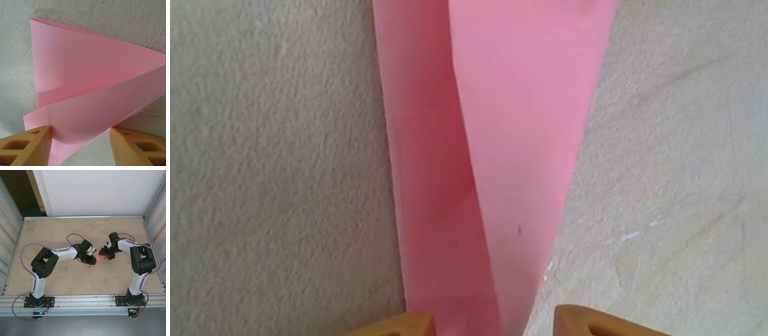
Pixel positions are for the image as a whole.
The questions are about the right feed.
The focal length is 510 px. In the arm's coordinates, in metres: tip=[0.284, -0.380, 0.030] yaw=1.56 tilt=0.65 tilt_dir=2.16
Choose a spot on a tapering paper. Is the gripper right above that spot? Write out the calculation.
Tapering paper: pixel (491, 94)
Going straight down, the gripper lands at: (464, 310)
Gap right in the picture ≈ 0.004 m
Gap up in the picture ≈ 0.043 m
Picture right, in the arm's axes = (cos(yaw), sin(yaw)) = (cos(1.56), sin(1.56)) = (0.011, 1.000)
Picture up, in the arm's axes = (-sin(yaw), cos(yaw)) = (-1.000, 0.011)
Move = gap right × picture right + gap up × picture up = 0.004 × (0.011, 1.000) + 0.043 × (-1.000, 0.011) = (-0.043, 0.004) m
New position = tip + move = (0.284, -0.380) + (-0.043, 0.004) = (0.241, -0.376) m
Length of the move = √((-0.043)² + 0.004²) = 0.043 m
Lined up (within 0.02 m)? 0.043 ≥ 0.02, so no
